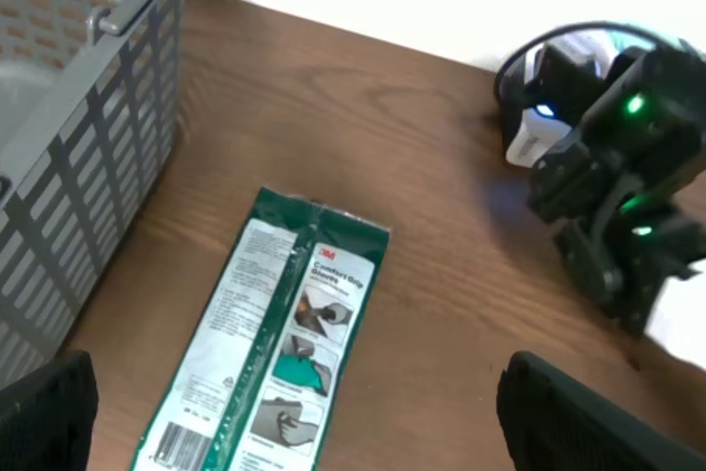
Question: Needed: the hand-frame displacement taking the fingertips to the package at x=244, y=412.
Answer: 4.0 cm left, 26.2 cm down, 22.0 cm forward

